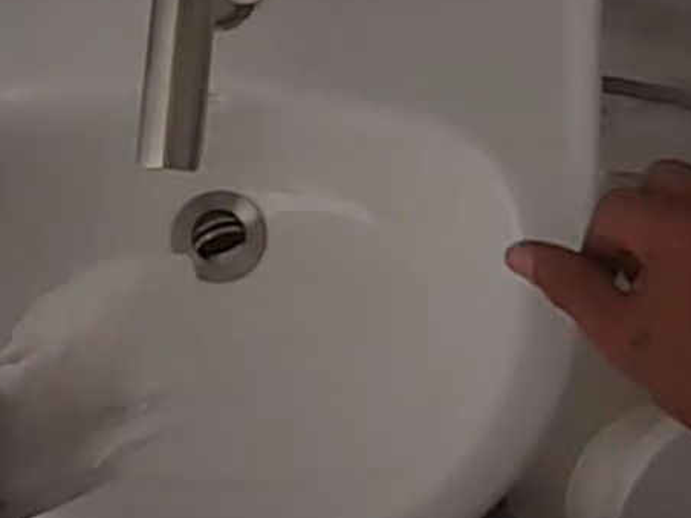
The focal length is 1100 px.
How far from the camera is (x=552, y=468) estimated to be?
4.808 feet

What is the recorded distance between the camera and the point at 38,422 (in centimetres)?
41.2

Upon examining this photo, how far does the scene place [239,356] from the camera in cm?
73.1

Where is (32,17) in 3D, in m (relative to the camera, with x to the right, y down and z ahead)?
(-0.177, -0.136, 0.595)

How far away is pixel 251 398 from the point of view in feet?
2.405

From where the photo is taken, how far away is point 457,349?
1.986 feet

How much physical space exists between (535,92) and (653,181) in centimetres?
13.4

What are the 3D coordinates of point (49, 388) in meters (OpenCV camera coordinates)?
(-0.112, 0.049, 0.410)

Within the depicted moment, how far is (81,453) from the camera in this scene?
0.433 meters

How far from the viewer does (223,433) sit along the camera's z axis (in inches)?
29.07

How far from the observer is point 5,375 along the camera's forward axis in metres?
0.404

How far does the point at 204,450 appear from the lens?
0.749 m

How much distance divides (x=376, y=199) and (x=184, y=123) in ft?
0.776

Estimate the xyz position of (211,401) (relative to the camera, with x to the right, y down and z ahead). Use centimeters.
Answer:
(-9.2, 9.4, 74.5)
